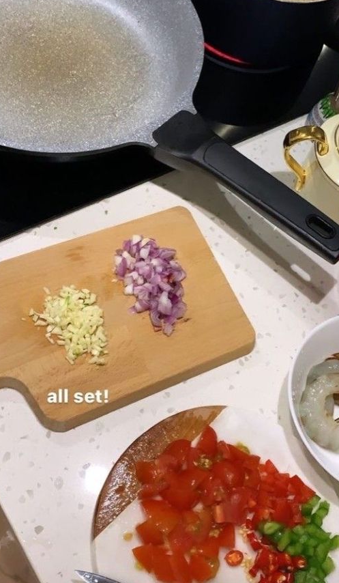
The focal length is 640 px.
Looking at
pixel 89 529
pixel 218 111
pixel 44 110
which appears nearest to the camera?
pixel 89 529

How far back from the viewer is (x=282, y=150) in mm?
813

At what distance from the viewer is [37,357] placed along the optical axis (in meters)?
0.59

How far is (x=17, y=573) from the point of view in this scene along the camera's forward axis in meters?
0.82

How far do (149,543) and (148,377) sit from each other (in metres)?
0.14

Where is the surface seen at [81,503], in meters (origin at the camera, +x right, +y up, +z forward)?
(-0.08, -0.18, 0.57)

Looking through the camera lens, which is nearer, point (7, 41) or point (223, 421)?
point (223, 421)

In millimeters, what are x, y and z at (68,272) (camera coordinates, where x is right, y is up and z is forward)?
(-102, 19, 648)

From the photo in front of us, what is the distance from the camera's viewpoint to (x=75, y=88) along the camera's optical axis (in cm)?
73

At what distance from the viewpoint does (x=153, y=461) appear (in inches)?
22.7

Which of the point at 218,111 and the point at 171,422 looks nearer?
the point at 171,422

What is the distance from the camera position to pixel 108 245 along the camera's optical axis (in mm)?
671

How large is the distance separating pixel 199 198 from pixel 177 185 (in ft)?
0.10

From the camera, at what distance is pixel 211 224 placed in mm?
739

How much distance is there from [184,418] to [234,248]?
0.71 feet

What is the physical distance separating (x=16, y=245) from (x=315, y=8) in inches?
16.8

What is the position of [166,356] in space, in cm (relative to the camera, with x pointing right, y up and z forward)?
(0, -6, 62)

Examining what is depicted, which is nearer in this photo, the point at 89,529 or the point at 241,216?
the point at 89,529

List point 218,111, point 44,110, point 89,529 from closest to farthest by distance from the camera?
point 89,529 → point 44,110 → point 218,111

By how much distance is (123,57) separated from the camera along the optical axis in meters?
0.77

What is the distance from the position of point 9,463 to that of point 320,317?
361 mm

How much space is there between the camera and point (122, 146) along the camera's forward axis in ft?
2.12

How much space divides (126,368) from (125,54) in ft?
1.32
